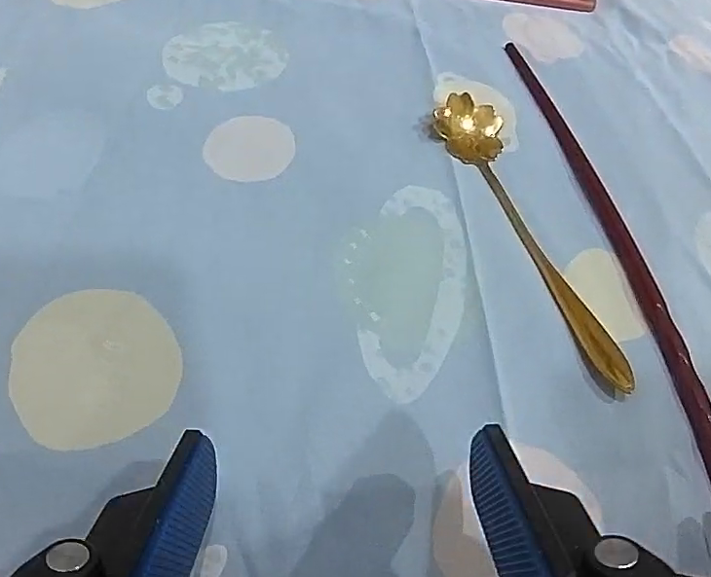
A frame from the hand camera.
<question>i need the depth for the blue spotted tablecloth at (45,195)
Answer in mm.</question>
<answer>I'd say 171 millimeters.</answer>
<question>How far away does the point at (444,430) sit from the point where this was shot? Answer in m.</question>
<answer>I'd say 0.148 meters.</answer>
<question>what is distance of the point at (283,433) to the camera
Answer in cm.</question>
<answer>It's 14.2 centimeters away.</answer>
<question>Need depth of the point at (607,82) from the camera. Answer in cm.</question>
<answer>About 24.8 centimeters from the camera.</answer>
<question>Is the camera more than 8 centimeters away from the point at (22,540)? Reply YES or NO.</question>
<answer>YES</answer>
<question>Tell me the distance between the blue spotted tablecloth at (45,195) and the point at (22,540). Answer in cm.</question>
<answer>It comes to 10.7 centimeters.</answer>
